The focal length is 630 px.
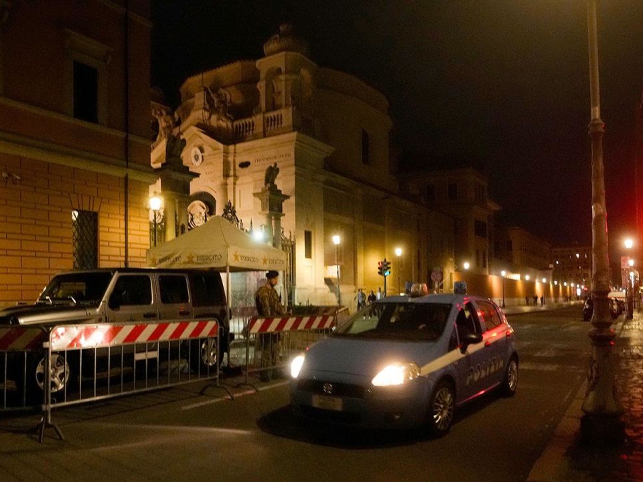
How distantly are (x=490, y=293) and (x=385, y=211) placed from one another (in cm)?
2212

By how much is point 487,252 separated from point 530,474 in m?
62.6

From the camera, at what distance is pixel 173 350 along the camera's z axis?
11.0 metres

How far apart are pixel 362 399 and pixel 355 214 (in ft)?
105

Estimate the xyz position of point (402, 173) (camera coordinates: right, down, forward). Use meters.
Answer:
(8.55, -7.07, 66.26)

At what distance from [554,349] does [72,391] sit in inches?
511

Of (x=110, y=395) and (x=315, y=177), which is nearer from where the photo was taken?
(x=110, y=395)

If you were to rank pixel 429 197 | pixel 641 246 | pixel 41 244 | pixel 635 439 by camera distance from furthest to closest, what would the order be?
pixel 641 246 → pixel 429 197 → pixel 41 244 → pixel 635 439

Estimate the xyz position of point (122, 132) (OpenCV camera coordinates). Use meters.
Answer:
(-5.39, -2.96, 17.23)

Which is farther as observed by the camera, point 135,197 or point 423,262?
point 423,262

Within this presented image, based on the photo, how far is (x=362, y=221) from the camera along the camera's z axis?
39718 mm

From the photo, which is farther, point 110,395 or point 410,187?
point 410,187

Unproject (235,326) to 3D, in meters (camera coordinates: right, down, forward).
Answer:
(-2.80, 2.79, 20.65)

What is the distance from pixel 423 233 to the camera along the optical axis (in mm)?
51140

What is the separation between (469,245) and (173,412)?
54.9 metres

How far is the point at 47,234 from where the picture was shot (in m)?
15.0

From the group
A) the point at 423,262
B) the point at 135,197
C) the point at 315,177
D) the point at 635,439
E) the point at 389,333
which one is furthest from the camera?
the point at 423,262

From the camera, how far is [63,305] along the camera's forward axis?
31.8 feet

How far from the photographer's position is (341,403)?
6931mm

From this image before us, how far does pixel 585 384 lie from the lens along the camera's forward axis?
428 inches

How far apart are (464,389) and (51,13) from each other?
535 inches

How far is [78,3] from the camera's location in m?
16.3

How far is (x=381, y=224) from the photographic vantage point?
4270 centimetres
